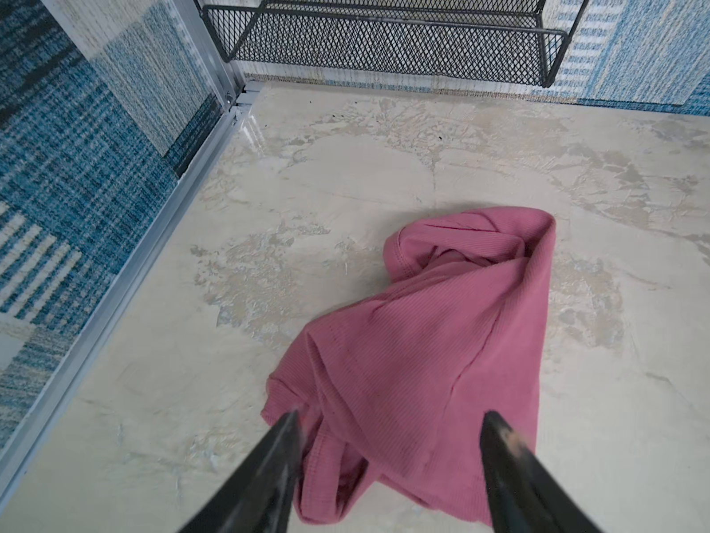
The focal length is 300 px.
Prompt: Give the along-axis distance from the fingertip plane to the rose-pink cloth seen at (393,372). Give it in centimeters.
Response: 6.4

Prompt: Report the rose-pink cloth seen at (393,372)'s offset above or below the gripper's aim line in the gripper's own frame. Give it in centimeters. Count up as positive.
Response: -4.4

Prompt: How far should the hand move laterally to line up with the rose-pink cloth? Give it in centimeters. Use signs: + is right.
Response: 0.3

